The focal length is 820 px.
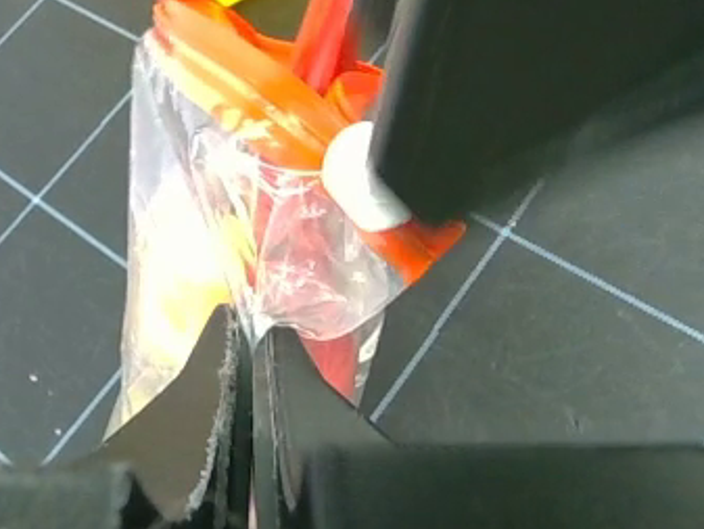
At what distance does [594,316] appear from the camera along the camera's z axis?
1.132ft

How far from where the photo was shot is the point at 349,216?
123 millimetres

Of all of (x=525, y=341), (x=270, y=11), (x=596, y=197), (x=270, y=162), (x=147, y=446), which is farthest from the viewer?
(x=270, y=11)

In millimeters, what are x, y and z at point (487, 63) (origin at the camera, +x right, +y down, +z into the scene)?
(14, -21, 85)

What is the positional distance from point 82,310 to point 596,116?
33.8cm

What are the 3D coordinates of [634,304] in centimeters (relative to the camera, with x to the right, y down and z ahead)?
(11.3, 1.6, 34.4)

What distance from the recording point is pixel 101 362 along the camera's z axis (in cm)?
37.3

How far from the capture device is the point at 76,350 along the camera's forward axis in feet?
1.239

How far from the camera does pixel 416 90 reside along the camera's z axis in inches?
3.45

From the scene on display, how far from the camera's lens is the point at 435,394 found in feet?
1.121

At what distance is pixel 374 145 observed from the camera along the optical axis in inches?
3.70

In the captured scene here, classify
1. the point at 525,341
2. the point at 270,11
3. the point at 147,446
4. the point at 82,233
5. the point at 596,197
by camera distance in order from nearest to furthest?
the point at 147,446, the point at 525,341, the point at 596,197, the point at 82,233, the point at 270,11

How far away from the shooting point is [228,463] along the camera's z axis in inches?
3.35

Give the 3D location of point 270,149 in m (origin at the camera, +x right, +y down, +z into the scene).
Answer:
(-0.013, -0.018, 0.130)

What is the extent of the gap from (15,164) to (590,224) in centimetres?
29.7

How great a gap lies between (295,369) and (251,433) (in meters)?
0.019

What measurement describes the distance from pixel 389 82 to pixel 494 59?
1.1 cm

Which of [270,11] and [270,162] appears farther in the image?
[270,11]

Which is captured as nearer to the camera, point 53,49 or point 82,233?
point 82,233

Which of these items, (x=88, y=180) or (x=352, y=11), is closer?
(x=352, y=11)

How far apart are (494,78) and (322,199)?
45 mm

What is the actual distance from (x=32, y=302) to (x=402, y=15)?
352 mm

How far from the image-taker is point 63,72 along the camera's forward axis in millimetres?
458
